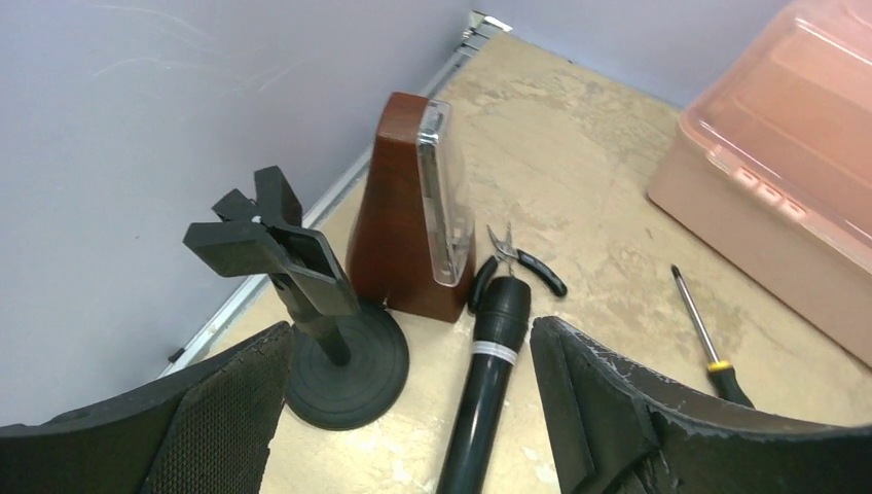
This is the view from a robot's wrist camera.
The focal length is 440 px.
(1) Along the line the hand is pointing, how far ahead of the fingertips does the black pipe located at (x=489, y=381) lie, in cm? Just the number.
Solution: 7.4
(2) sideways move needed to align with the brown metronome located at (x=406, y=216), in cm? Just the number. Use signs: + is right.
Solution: -1.5
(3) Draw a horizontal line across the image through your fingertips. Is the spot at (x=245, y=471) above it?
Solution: no
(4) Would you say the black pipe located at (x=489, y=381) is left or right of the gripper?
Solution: right
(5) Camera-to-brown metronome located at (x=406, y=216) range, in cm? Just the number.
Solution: 28.1
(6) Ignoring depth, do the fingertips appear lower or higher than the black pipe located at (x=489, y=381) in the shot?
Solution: higher
